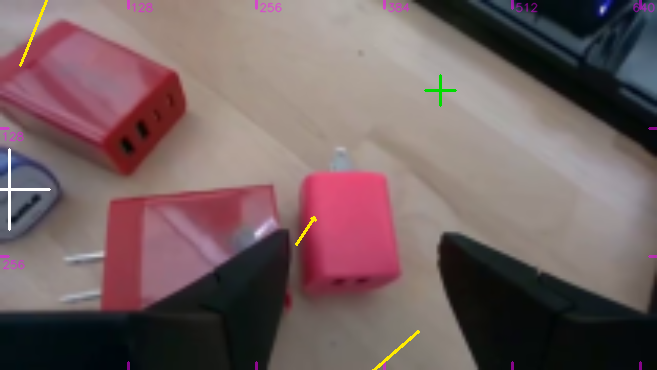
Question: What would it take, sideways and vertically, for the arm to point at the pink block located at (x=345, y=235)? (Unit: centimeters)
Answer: left 0.6, up 0.2

